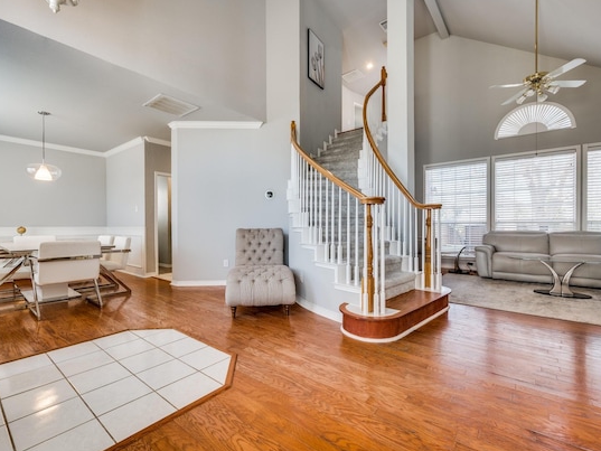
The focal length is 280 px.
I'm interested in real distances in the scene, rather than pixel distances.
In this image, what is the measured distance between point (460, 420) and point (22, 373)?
277cm

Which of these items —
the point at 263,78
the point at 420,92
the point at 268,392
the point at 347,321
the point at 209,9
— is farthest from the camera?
the point at 420,92

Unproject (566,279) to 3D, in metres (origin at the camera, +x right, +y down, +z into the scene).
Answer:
(3.65, 0.74, 4.05)

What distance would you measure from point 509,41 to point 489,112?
1.21 meters

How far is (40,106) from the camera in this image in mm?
3760

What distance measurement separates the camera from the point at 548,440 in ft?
4.54

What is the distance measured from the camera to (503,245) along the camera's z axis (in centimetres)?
533

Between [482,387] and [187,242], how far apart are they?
410 centimetres

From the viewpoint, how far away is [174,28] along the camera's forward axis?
331cm

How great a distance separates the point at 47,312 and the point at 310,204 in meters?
3.31

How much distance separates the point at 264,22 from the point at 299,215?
3.41 m

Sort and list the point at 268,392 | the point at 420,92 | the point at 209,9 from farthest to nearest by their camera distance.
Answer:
the point at 420,92
the point at 209,9
the point at 268,392

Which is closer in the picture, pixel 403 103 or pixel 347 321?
pixel 347 321

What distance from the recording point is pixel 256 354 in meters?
2.23

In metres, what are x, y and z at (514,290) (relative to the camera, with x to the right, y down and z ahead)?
(3.15, 0.96, 4.33)

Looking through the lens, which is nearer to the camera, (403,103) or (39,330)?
(39,330)

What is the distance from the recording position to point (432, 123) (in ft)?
21.5

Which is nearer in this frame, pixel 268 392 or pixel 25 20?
pixel 268 392

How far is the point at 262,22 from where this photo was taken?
4.57m

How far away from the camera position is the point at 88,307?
11.3 feet

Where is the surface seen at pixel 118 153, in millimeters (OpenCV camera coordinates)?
(-3917, -1534, 5951)

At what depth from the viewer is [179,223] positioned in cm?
453

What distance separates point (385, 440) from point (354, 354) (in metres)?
0.89
